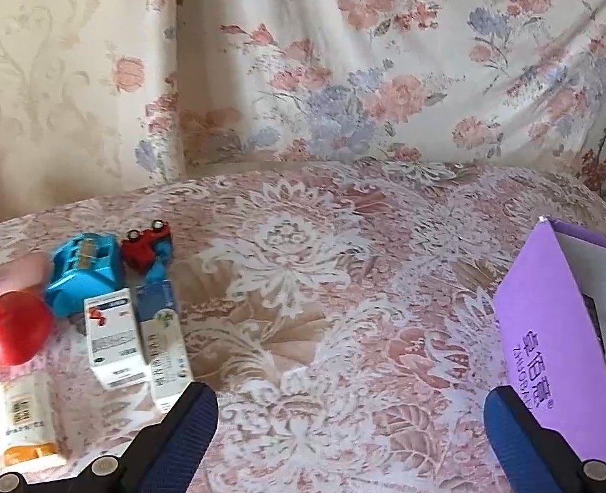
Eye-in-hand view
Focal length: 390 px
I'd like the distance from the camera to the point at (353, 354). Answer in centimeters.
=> Approximately 31.6 centimeters.
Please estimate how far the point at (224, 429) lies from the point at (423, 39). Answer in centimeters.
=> Approximately 70.8 centimeters.
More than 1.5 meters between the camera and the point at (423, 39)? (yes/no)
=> No.
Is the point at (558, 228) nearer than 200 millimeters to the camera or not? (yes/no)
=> No.
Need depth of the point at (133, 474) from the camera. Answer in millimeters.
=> Approximately 67 millimeters.
